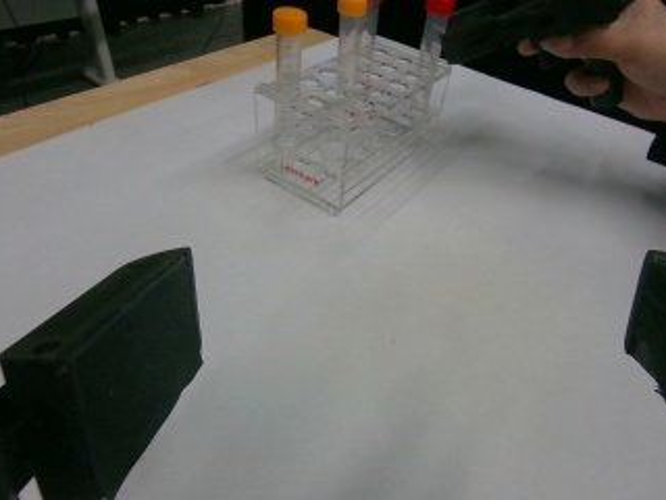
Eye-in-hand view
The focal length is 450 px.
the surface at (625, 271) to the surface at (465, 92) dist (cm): 29
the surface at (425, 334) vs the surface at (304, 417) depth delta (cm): 4
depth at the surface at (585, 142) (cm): 45
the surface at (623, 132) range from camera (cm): 48
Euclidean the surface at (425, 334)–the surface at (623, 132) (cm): 39
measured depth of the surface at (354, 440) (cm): 21
